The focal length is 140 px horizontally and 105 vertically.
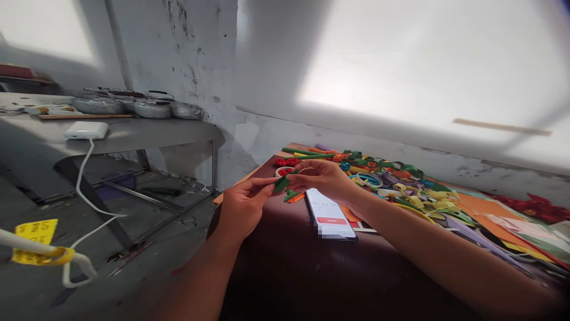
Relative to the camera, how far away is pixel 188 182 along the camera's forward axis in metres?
1.335

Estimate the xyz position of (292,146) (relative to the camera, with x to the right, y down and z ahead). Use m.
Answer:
(0.029, -0.090, 0.725)

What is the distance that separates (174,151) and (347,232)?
1427 millimetres

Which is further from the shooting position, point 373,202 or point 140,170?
point 140,170

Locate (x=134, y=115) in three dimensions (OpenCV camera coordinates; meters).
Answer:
(-0.741, -0.287, 0.679)

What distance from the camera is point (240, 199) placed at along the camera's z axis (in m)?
0.213

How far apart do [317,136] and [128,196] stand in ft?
5.026

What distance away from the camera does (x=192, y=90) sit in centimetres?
84.0

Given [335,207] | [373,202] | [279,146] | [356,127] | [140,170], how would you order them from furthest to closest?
[140,170], [279,146], [356,127], [335,207], [373,202]

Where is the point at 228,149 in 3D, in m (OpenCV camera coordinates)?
(-0.413, -0.097, 0.990)

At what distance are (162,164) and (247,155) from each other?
3.204 feet

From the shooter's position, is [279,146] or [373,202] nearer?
[373,202]

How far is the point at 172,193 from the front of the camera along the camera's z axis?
3.860 ft

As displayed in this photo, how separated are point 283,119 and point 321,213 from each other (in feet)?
2.145

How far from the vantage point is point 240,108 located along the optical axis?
792 mm

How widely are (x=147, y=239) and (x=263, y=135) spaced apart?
1.079 meters

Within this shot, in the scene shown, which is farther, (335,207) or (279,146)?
(279,146)

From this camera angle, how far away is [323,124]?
0.727m

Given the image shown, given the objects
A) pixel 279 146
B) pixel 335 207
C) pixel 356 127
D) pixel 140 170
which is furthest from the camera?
pixel 140 170

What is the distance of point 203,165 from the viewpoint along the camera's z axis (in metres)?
1.168

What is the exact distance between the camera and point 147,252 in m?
0.787

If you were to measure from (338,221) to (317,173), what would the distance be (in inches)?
5.42

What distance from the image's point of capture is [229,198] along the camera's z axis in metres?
0.214
